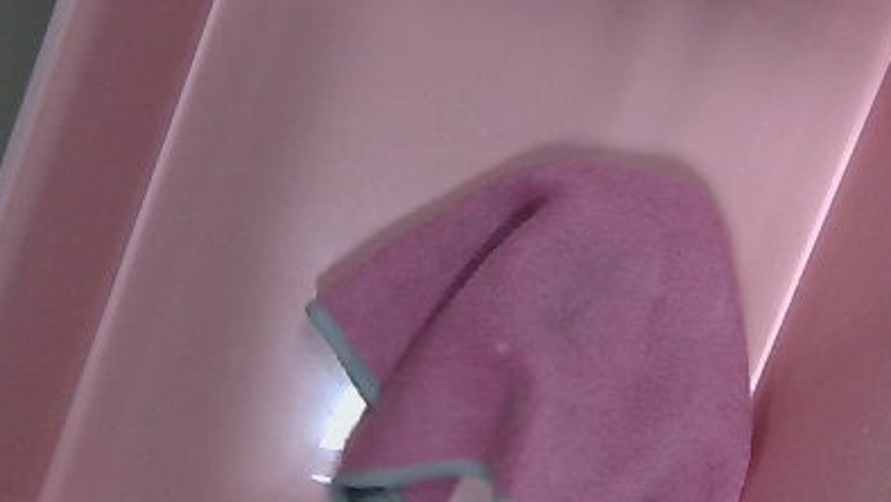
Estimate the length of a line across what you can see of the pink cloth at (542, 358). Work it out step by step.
Real span ~ 15.2 cm
Endpoints: (323, 285), (750, 428)
Apparent span = sqrt((750 - 323)**2 + (428 - 285)**2) = 450 px
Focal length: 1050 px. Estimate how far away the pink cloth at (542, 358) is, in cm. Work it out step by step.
Distance from the camera = focal length * real span / apparent span = 1050 * 15.2 / 450 = 35.5 cm
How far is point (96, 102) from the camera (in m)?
0.274
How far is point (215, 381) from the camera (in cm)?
35.5
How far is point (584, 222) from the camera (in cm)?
34.3
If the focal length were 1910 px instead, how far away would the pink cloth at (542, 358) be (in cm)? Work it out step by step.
Distance from the camera = focal length * real span / apparent span = 1910 * 15.2 / 450 = 64.5 cm
